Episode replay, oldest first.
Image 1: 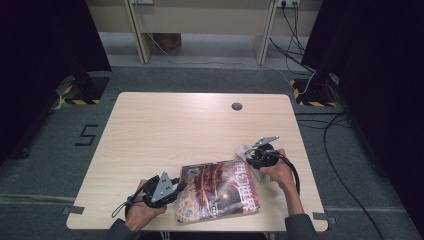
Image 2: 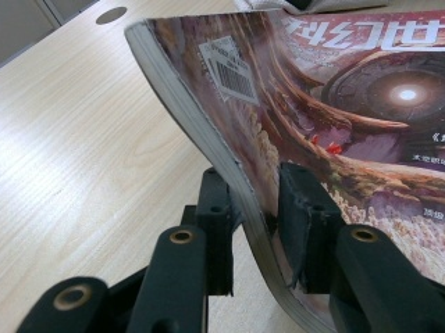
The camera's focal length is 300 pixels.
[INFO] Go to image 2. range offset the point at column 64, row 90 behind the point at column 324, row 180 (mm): 169
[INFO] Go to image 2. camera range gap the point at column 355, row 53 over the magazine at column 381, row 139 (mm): 55
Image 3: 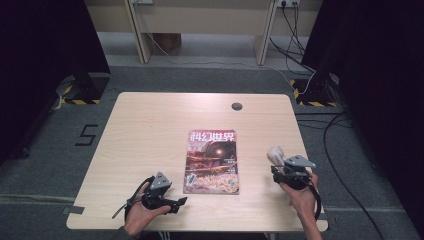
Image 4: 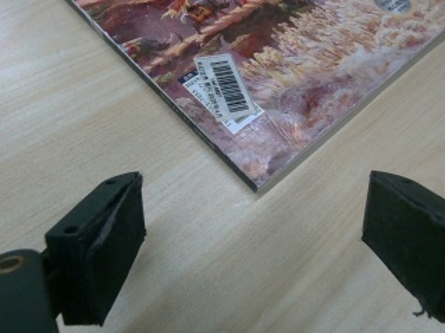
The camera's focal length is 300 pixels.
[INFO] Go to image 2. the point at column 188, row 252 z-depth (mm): 65
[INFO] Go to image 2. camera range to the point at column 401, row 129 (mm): 173
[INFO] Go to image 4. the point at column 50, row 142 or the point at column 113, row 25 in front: point at column 50, row 142
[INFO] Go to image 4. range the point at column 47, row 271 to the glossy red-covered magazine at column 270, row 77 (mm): 124
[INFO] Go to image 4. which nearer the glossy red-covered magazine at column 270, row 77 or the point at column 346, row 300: point at column 346, row 300
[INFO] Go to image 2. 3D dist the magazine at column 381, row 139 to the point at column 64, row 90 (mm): 317
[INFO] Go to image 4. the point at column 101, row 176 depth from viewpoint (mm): 124
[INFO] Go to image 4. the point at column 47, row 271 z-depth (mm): 63
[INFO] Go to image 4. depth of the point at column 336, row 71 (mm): 156
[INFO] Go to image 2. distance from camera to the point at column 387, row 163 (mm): 162
